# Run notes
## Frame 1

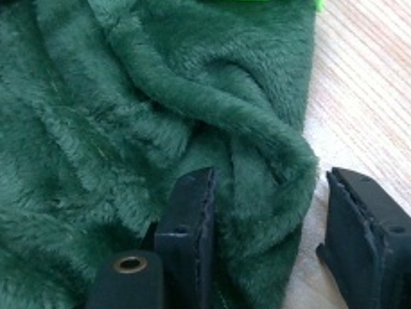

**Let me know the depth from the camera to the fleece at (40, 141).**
10.0 centimetres.

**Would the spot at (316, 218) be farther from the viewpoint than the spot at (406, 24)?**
No.

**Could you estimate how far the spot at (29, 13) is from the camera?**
11.6 centimetres.

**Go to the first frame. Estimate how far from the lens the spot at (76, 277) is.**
8.6 centimetres.

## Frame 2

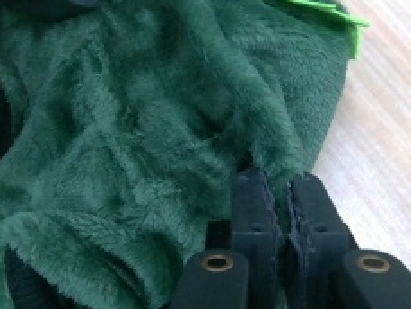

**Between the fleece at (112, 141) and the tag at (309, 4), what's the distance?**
7.1 centimetres.

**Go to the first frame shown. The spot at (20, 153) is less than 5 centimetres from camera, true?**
No.

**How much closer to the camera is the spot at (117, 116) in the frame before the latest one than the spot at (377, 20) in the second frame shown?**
6.6 centimetres.

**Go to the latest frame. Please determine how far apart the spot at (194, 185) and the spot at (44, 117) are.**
5.3 centimetres.

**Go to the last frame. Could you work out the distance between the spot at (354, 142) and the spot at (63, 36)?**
11.0 centimetres.

